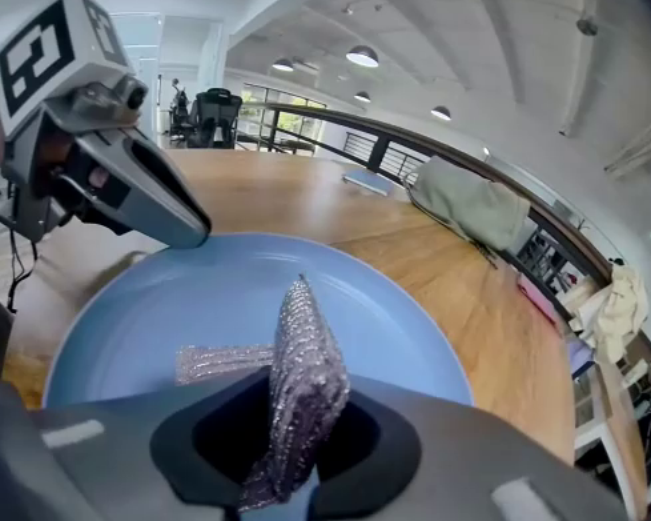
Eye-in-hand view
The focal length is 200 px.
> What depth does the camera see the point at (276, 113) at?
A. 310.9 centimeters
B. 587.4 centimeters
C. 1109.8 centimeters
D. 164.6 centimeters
D
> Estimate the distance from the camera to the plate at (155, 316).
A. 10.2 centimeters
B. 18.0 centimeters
A
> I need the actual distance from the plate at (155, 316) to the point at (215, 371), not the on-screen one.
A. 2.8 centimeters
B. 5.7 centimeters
B
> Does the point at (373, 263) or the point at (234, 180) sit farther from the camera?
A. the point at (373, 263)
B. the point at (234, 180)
B
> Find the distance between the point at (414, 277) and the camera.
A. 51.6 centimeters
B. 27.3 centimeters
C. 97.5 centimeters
B
